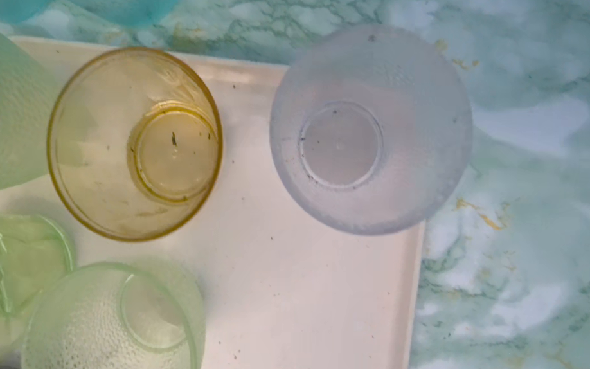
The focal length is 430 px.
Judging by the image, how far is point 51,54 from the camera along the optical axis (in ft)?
0.766

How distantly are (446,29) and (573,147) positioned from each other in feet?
0.286

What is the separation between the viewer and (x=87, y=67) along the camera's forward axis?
162 mm

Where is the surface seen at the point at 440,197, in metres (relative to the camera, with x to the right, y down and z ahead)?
(0.051, 0.004, 0.169)

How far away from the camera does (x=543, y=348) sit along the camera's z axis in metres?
0.255

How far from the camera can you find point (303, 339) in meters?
0.246

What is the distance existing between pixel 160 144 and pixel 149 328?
99 millimetres

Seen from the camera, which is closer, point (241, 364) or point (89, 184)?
point (89, 184)

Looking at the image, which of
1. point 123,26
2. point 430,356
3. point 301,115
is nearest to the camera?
point 301,115

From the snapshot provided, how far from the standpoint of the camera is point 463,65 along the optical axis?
252mm

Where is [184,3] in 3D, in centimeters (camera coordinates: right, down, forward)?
(-6.5, -10.0, 24.4)

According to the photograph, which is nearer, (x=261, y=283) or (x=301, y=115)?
(x=301, y=115)

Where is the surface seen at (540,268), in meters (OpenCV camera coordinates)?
(0.125, 0.041, 0.255)

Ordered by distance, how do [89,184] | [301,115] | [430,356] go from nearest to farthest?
1. [301,115]
2. [89,184]
3. [430,356]

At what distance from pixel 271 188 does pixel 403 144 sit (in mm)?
94

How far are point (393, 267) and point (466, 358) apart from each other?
2.31 inches

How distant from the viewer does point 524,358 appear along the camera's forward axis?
25.5 cm

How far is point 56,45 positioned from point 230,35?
0.103 meters

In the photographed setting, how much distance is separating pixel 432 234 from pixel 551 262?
6.0 centimetres

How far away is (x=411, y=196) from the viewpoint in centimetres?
16.9

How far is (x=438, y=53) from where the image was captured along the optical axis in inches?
6.64

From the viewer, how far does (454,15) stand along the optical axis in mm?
252
